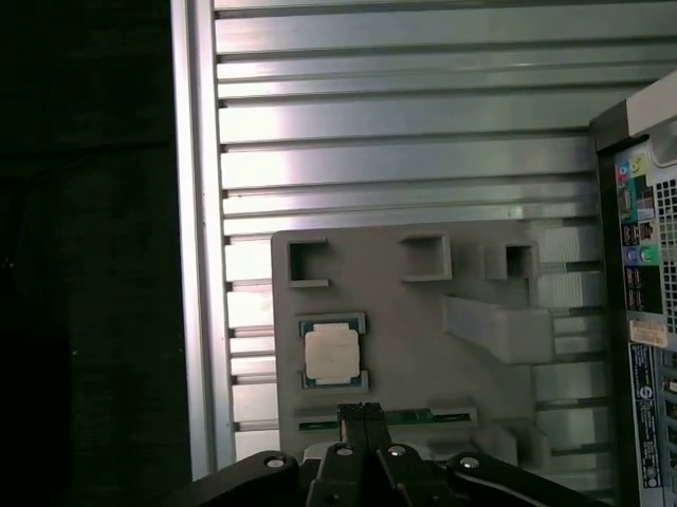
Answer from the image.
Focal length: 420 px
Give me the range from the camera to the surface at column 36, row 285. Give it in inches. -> Approx. 46.3 inches
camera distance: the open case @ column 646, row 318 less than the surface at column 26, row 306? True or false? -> True
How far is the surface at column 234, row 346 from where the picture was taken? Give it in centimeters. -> Approx. 35.9 centimeters
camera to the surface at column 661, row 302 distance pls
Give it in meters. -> Approx. 0.310 meters
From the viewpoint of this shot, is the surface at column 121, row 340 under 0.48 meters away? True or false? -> False
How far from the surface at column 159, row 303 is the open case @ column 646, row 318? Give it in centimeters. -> Approx. 113.3 centimeters
